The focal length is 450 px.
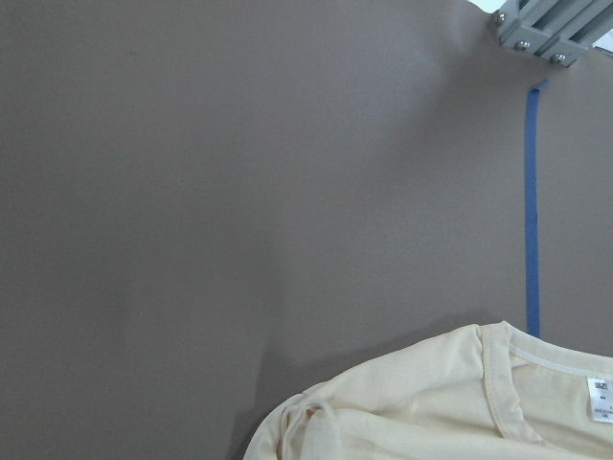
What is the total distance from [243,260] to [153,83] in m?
0.117

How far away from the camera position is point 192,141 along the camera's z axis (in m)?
0.258

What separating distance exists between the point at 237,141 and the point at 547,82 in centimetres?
25.0

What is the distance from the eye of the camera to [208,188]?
25.4 cm

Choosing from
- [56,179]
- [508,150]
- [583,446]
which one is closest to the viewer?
[56,179]

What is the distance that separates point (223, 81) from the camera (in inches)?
10.76

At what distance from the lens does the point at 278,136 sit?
0.273m

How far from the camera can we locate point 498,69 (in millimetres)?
335

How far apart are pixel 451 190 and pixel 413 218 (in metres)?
0.037

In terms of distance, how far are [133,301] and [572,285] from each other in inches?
10.95

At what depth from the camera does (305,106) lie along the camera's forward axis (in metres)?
0.284

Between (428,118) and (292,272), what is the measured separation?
14.7 centimetres

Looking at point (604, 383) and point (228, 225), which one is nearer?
point (228, 225)

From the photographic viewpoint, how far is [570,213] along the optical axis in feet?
1.043

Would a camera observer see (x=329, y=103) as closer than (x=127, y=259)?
No

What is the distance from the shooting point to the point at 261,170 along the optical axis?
0.868 feet

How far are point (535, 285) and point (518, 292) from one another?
0.015 m

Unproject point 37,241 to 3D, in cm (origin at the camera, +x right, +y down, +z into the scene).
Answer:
(-13.5, 0.4, 22.3)

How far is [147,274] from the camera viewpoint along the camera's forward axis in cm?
23.3

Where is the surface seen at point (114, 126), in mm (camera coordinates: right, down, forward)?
(-107, -60, 249)

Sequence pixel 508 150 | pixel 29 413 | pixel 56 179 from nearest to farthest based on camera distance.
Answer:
pixel 29 413
pixel 56 179
pixel 508 150

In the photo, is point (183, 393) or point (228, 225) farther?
point (228, 225)

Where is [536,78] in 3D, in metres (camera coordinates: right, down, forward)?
(0.178, -0.119, 0.344)
